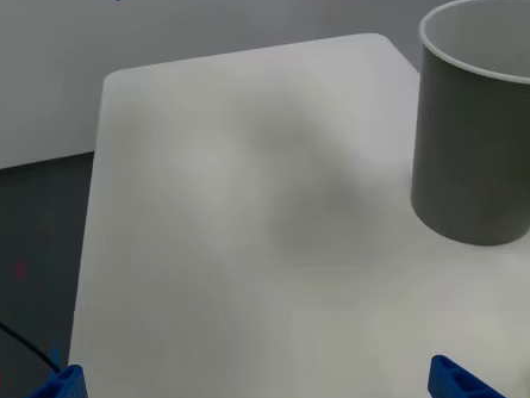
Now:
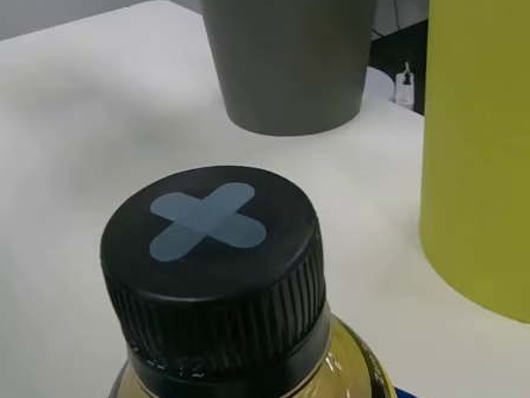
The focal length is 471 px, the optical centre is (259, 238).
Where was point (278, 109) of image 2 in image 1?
[455, 221]
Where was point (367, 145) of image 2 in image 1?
[522, 274]
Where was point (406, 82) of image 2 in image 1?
out of view
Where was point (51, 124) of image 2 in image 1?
[270, 164]
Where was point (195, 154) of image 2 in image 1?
[376, 234]
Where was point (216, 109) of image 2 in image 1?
[403, 189]
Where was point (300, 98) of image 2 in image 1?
[477, 221]
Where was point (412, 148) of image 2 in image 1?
out of view
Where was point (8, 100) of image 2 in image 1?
[240, 127]
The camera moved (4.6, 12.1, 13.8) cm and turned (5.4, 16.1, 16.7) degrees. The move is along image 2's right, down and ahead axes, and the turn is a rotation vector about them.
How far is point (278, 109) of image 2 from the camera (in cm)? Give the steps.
Match in image 1: (455, 221)
Lens distortion: small
Without the rotation = (455, 221) rotated by (-5.4, -16.1, -16.7) degrees = (308, 231)
Parallax in y = 231 − 109 = 122 px
Pixels from centre = 231 − 238 = -7 px
Depth = (focal length × move down − pixels from centre × move ahead) ÷ parallax = (471 × 12.1 − (-7) × 13.8) ÷ 122 = (5699.1 − (-96.6)) ÷ 122 = 5795.7 ÷ 122 = 47.5 cm
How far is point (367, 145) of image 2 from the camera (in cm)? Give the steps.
Match in image 1: (522, 274)
Lens distortion: small
Without the rotation = (522, 274) rotated by (-5.4, -16.1, -16.7) degrees = (376, 261)
Parallax in y = 261 − 145 = 116 px
Pixels from centre = 261 − 238 = 23 px
Depth = (focal length × move down − pixels from centre × move ahead) ÷ parallax = (471 × 12.1 − 23 × 13.8) ÷ 116 = (5699.1 − 317.4) ÷ 116 = 5381.7 ÷ 116 = 46.4 cm
